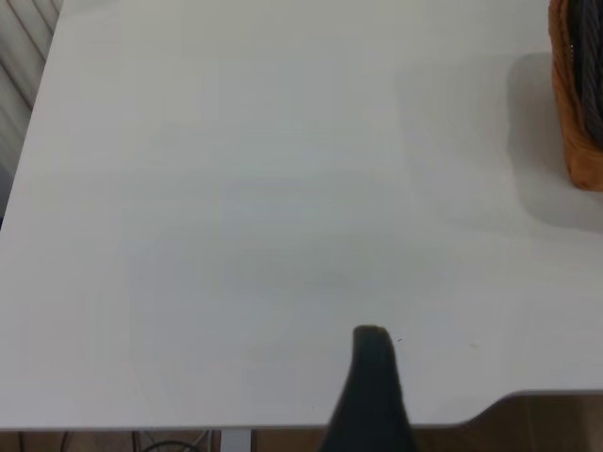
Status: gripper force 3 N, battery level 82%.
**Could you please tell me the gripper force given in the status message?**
The gripper force is 3 N.

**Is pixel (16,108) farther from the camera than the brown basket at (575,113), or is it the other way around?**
pixel (16,108)

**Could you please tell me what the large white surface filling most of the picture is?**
It looks like a white tabletop.

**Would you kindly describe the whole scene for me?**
The camera looks down at a mostly bare white tabletop. A brown item with a dark inside is partly visible at the upper right, and a blurry dark gripper finger reaches in from the bottom. Some cables can be seen below the near edge of the table.

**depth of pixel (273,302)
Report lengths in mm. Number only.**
510

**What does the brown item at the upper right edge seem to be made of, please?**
It seems to be made of a woven material, though only part of it is in view.

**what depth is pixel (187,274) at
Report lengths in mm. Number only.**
526

